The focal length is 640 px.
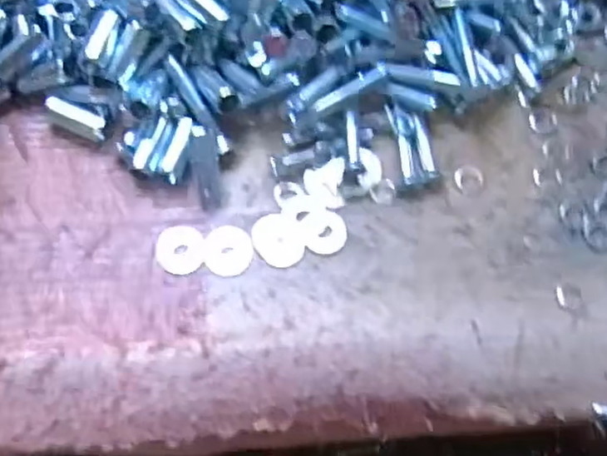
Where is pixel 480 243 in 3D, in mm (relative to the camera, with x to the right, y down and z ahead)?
(88, 8, 320)

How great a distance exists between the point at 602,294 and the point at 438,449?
16.88 inches

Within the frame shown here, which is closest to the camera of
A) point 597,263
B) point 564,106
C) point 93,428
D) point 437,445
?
point 93,428

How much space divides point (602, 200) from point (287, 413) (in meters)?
0.192

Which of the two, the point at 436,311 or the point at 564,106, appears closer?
the point at 436,311

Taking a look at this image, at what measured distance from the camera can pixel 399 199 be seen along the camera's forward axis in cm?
33.2

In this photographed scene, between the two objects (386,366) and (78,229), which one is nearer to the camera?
(386,366)

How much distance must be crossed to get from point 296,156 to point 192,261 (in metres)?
0.076

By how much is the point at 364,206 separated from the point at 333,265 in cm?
3.7

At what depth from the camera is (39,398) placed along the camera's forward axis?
11.21 inches

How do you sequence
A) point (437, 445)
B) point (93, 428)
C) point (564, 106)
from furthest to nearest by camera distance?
point (437, 445), point (564, 106), point (93, 428)

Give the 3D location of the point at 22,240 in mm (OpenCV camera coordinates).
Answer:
(-139, 6, 319)

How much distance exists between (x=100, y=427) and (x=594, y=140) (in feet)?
0.943

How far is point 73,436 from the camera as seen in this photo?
284 mm

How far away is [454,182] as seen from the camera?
0.335 metres

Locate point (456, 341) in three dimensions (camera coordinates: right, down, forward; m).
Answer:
(0.068, 0.051, 0.288)

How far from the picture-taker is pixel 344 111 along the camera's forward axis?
1.107 ft

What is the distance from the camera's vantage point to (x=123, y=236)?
32.3 centimetres

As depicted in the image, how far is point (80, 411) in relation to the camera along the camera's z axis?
0.284 meters

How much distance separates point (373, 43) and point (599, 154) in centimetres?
13.4

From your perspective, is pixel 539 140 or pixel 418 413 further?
pixel 539 140

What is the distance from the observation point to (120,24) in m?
0.339

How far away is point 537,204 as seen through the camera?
0.330 meters
